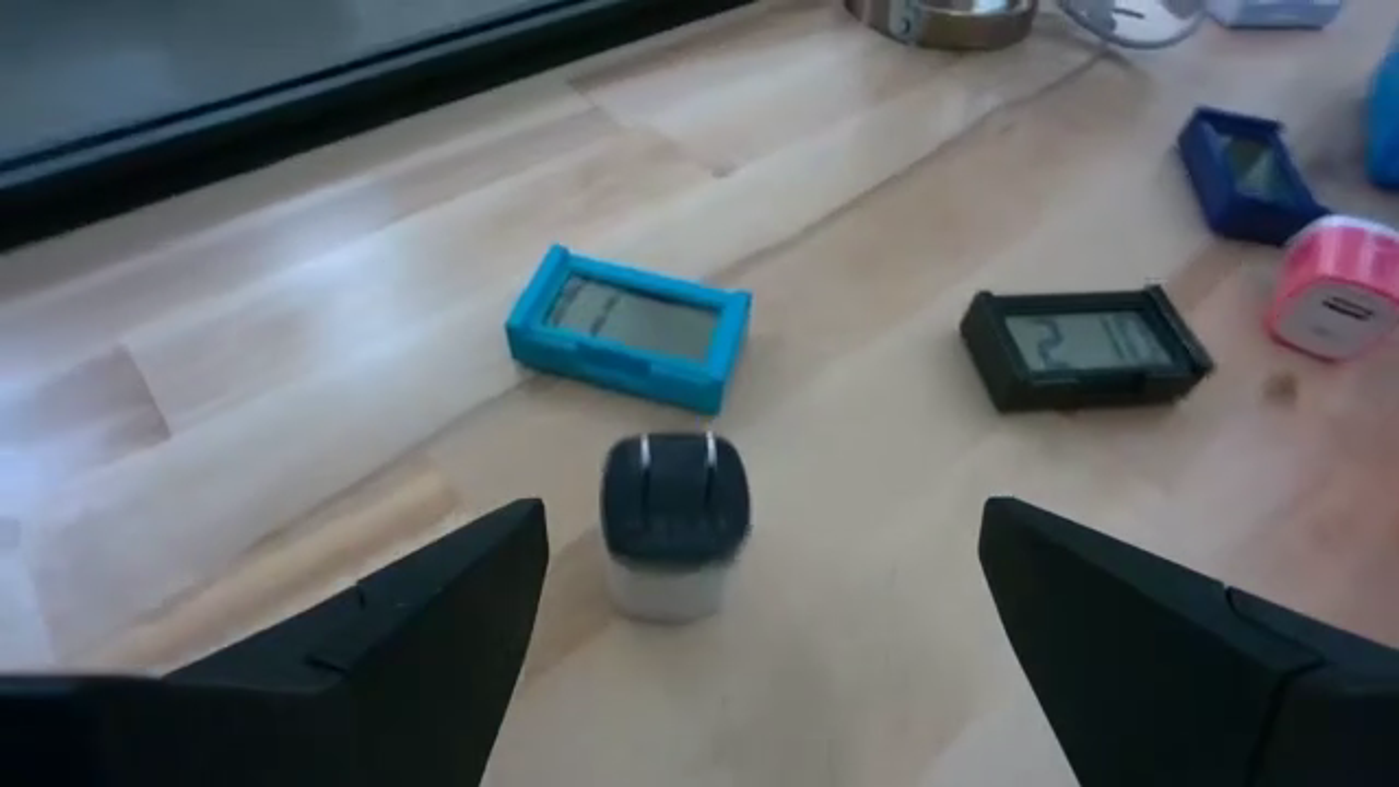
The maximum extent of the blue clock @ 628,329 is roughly 0.061 m.
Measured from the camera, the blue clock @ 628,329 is 0.196 m away.
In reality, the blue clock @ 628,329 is 0.034 m wide.
